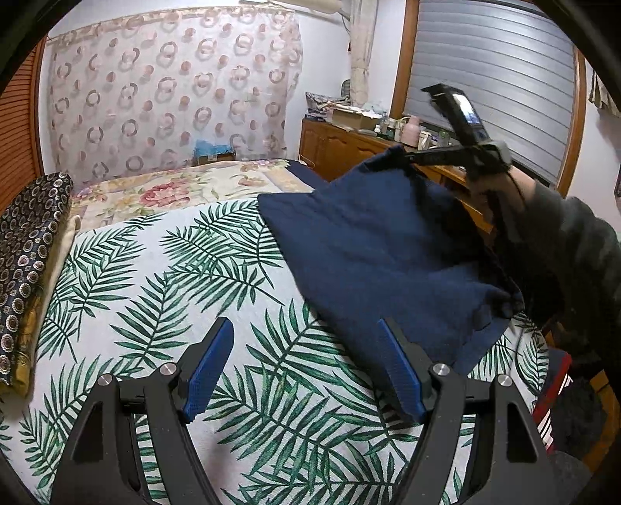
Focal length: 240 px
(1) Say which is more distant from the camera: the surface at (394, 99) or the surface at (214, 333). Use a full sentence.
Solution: From the camera's viewpoint, the farther of the surface at (394, 99) and the surface at (214, 333) is the surface at (394, 99).
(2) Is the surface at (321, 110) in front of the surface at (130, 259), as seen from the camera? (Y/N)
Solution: N.
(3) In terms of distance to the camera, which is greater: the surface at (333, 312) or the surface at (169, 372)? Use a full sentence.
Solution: Seen from the camera, of the surface at (333, 312) and the surface at (169, 372) the further one is the surface at (333, 312).
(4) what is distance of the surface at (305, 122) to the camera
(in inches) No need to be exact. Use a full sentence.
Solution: Looking through the camera, the surface at (305, 122) is about 79 in away.
